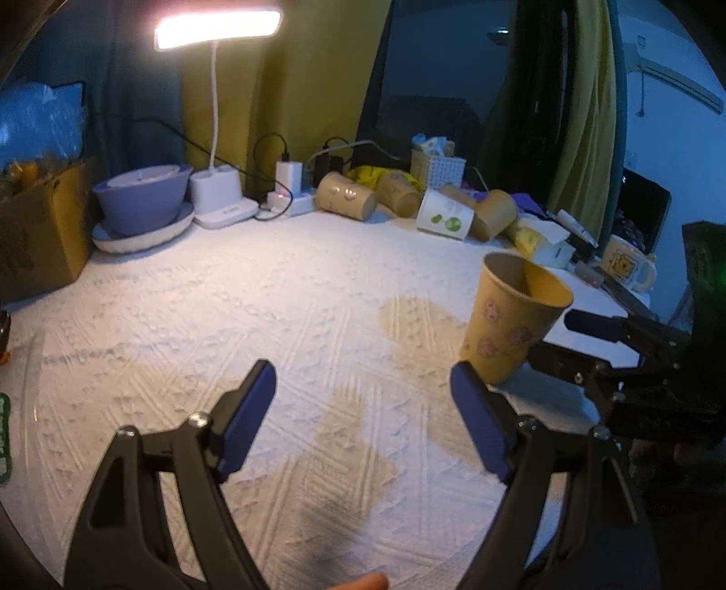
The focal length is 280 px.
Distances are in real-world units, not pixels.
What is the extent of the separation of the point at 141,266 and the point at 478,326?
34.9 cm

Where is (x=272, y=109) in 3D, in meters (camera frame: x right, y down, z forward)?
(-0.156, -0.321, 0.388)

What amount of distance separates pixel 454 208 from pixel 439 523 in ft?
1.30

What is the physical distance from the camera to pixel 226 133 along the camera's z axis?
35.5 centimetres

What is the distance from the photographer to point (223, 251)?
305 millimetres

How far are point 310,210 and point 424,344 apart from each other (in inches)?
12.79

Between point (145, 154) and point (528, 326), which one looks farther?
point (145, 154)

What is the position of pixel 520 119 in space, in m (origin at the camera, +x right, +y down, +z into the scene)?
(0.687, -0.755, 0.879)

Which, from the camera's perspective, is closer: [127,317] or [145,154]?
[127,317]

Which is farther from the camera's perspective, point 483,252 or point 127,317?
point 483,252

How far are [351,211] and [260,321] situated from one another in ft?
0.88

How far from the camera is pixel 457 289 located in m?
0.30

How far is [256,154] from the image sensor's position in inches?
16.52

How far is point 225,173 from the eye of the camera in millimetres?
376

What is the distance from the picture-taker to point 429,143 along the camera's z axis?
522 millimetres

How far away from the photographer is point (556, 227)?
37.2 cm

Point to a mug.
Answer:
(629, 266)

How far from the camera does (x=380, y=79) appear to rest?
0.49m
